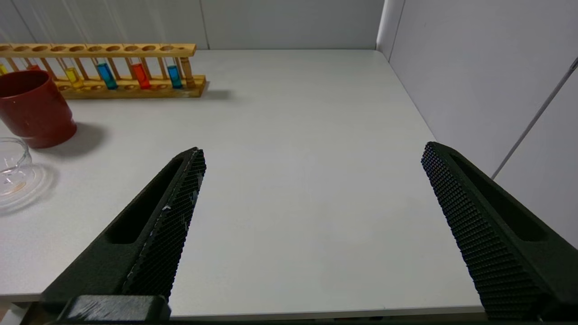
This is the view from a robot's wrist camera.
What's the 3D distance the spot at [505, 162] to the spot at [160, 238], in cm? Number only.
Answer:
36.9
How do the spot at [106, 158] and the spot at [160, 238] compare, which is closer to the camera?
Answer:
spot at [160, 238]
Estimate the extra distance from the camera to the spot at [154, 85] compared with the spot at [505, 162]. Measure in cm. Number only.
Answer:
21.5
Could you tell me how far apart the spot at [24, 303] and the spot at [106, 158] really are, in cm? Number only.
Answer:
19.6
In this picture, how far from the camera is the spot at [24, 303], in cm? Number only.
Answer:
28.7
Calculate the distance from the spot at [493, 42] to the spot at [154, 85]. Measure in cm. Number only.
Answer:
52.9
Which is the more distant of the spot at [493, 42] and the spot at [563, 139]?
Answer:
spot at [493, 42]
